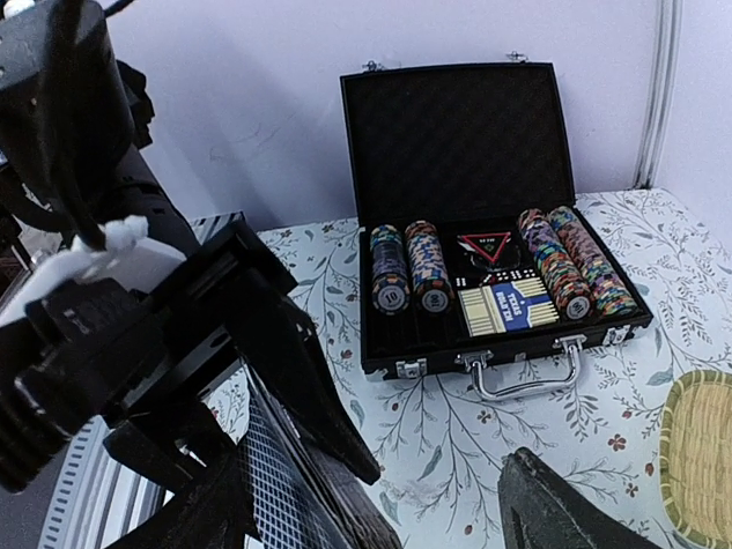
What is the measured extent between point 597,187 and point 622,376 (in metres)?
0.431

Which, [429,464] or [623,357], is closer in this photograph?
[429,464]

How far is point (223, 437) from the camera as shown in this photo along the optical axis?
157 mm

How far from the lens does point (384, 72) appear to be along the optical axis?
0.463 meters

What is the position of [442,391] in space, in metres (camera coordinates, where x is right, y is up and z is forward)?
(0.069, -0.106, 0.345)

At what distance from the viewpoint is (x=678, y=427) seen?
0.799 feet

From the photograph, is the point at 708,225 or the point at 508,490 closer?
the point at 508,490

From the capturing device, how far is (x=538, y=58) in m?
0.480

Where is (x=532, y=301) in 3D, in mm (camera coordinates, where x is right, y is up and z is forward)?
(167, -27, 371)

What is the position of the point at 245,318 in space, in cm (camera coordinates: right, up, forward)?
(-3.8, -1.4, 11.9)

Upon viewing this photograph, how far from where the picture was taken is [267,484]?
0.117m

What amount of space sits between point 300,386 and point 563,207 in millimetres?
447

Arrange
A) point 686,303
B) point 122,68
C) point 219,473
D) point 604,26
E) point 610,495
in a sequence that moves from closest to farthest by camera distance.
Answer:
point 219,473 → point 122,68 → point 610,495 → point 686,303 → point 604,26

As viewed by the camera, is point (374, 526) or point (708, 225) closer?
point (374, 526)

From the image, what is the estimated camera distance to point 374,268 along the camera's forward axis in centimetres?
42.6

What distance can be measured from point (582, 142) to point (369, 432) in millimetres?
560

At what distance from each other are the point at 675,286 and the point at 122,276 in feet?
1.748

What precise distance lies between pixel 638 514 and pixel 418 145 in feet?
1.541

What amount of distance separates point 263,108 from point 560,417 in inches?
21.56

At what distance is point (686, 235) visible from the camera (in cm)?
44.7

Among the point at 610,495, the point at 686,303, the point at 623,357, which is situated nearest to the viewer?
the point at 610,495

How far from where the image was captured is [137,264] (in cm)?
9.5

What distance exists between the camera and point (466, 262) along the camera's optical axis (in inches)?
17.44
